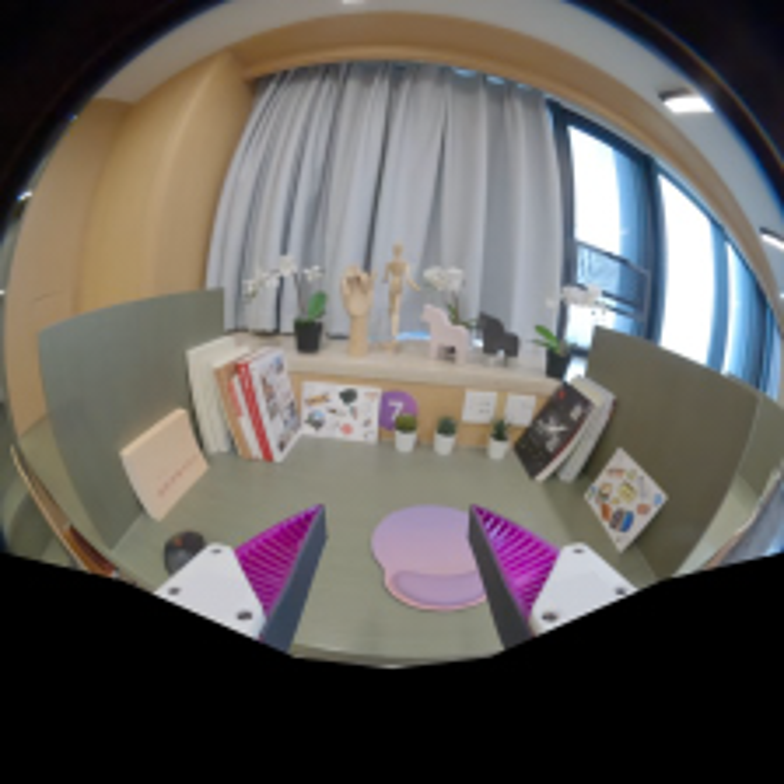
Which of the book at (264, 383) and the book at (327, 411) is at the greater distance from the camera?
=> the book at (327, 411)
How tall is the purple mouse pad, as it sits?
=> roughly 0.020 meters
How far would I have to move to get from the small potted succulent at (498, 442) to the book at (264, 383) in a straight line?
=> roughly 0.602 meters
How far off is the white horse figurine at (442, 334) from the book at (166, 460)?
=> roughly 0.760 meters
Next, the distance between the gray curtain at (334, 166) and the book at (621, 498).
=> roughly 1.391 meters
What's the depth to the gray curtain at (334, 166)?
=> roughly 0.930 meters
